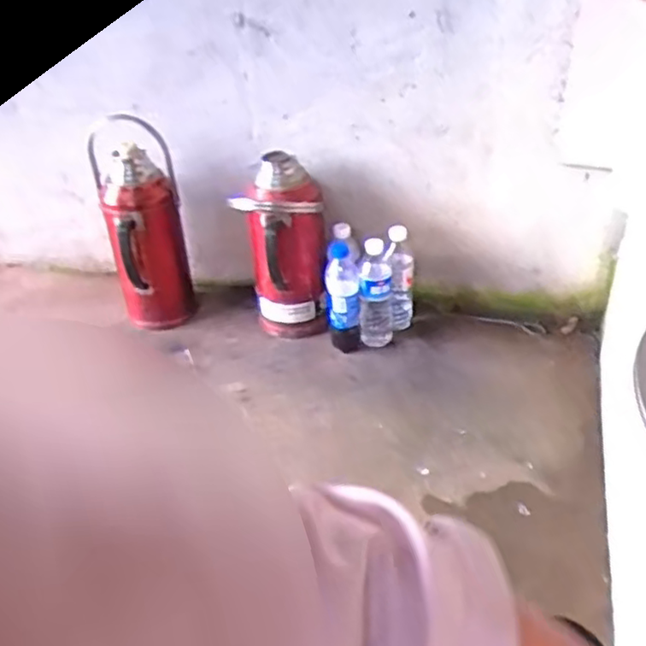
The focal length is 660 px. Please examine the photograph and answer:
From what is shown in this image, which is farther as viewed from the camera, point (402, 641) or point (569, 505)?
point (569, 505)

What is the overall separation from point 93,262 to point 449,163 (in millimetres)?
894

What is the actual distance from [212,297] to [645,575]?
3.276ft

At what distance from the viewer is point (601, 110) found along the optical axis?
3.817 feet

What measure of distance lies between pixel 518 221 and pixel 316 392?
530mm

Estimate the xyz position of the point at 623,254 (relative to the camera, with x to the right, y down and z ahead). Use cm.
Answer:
(57.7, -13.2, 126.1)

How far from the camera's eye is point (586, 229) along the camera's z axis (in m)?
1.276

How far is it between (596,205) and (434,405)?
49.9 cm

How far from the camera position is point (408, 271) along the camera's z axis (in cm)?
131.4

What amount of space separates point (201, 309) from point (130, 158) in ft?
1.151

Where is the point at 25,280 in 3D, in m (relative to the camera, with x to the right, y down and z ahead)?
(-0.746, -0.106, 1.645)

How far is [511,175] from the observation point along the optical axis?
1266 millimetres

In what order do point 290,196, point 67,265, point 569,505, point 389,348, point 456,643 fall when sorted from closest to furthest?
point 456,643 < point 569,505 < point 290,196 < point 389,348 < point 67,265

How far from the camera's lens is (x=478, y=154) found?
4.126 feet

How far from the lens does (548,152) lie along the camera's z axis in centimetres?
121.9

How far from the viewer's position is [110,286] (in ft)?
5.188

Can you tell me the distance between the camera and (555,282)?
53.12 inches

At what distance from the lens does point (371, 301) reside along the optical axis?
1.273 m

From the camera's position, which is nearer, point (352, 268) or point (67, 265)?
point (352, 268)

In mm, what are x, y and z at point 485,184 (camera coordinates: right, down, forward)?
(322, -275, 1299)

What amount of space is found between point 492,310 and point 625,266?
27.4 cm

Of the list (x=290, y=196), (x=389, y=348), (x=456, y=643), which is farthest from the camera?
(x=389, y=348)

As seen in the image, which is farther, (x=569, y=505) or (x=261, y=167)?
(x=261, y=167)
